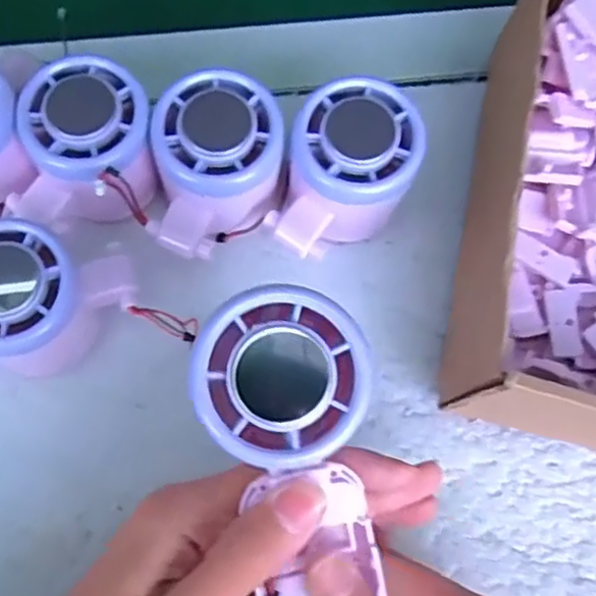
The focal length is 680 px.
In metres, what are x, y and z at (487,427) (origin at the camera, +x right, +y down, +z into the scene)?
(0.085, 0.059, 0.310)

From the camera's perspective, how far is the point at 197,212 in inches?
11.75

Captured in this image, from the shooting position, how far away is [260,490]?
0.22 metres

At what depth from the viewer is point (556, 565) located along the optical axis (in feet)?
0.97

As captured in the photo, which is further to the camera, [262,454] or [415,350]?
[415,350]

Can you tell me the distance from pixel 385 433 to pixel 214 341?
0.435 feet

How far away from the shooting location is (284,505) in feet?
0.69

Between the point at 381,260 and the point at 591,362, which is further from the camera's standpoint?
the point at 381,260

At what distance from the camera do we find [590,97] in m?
0.30

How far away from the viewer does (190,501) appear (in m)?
0.23

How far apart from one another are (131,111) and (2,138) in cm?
5.5

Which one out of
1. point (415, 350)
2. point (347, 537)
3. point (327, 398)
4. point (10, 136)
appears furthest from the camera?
point (415, 350)

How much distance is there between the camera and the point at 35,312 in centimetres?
26.4

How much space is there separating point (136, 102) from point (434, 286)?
6.16 inches

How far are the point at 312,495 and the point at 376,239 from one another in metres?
0.15

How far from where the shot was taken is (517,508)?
301mm

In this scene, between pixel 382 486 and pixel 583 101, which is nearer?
pixel 382 486

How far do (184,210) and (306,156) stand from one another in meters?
0.06

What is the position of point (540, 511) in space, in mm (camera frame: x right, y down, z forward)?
(107, 95, 302)

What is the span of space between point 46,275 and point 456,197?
0.636 ft

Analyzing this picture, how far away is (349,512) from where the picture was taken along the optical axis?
0.744 ft

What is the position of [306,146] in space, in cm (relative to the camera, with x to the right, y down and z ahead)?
(0.3, -6.3, 29.1)

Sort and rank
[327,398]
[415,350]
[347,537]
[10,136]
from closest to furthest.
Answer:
[327,398] < [347,537] < [10,136] < [415,350]
